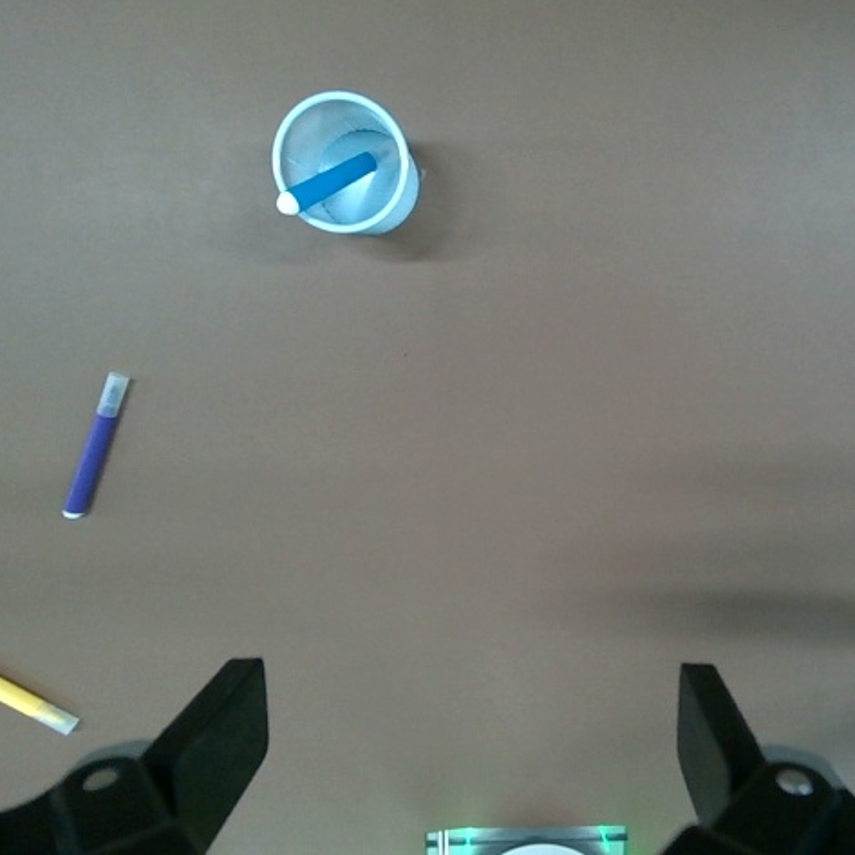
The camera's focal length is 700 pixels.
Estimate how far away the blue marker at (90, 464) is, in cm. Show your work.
Actual size ≈ 13.1 cm
Edge pixels: (73, 517), (120, 375)
Size in the image = √((120 - 73)² + (517 - 375)²) = 150 px
Depth = focal length × actual size / size in the image = 700 × 13.1 / 150 = 61.1 cm
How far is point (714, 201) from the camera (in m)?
0.574
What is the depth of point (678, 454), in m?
0.613
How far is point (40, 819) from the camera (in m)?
0.100
